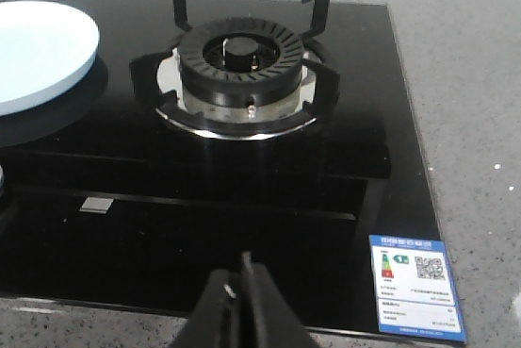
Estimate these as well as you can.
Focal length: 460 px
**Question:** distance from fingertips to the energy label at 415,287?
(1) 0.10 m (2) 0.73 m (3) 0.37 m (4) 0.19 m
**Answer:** 4

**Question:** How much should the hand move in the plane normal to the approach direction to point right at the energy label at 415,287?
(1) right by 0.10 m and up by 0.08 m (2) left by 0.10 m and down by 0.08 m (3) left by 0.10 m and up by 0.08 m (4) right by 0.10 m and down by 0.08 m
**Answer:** 4

